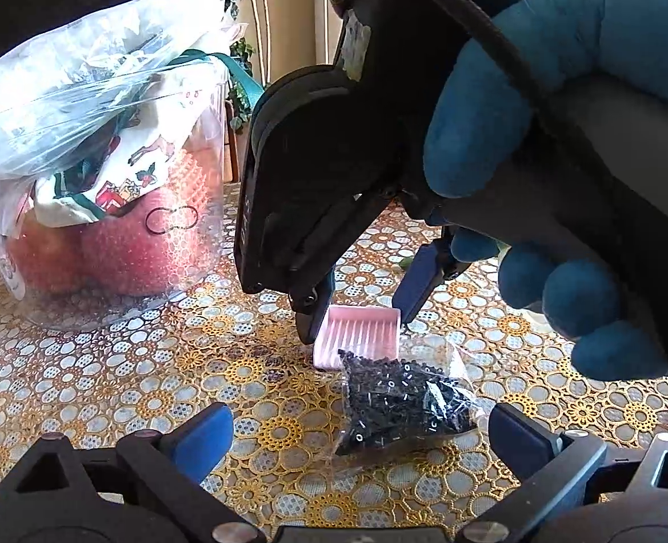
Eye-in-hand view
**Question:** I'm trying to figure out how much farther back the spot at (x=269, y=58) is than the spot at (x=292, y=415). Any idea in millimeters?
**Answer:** The camera's distance to the spot at (x=269, y=58) is greater than its distance to the spot at (x=292, y=415) by 1349 mm.

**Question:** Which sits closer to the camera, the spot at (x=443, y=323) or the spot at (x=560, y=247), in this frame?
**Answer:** Of the spot at (x=560, y=247) and the spot at (x=443, y=323), the one nearer the lens is the spot at (x=560, y=247).

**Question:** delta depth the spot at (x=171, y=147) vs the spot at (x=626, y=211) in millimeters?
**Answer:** How much farther the spot at (x=171, y=147) is than the spot at (x=626, y=211) from the camera: 197 mm.

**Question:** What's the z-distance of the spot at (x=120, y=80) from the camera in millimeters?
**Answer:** In camera coordinates, the spot at (x=120, y=80) has a depth of 227 mm.

